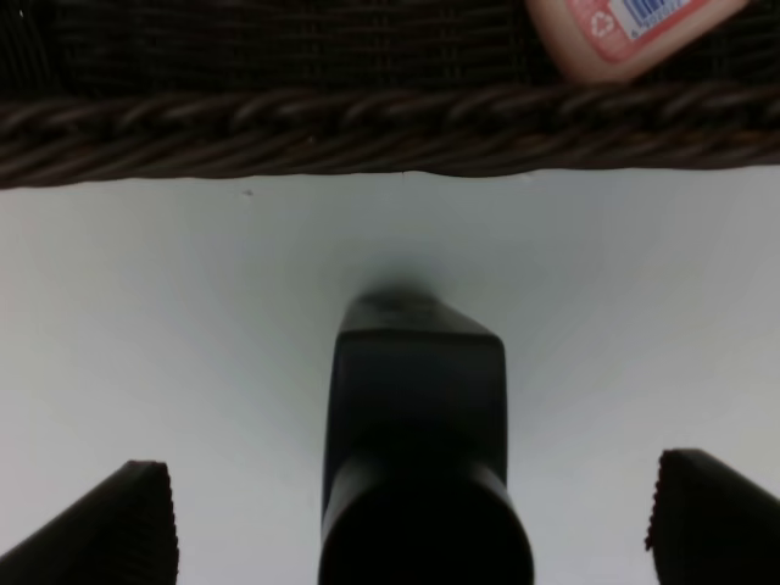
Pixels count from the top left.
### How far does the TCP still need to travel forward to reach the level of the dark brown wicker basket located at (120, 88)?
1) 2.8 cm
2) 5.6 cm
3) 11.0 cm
3

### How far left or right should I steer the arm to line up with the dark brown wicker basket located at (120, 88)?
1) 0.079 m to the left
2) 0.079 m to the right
1

